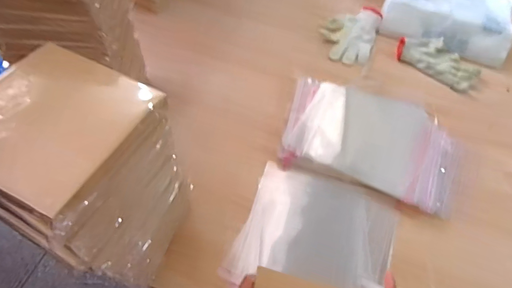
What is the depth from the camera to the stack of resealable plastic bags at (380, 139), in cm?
68.8
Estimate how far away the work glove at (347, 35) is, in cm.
87.5
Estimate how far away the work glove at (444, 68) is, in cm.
83.2
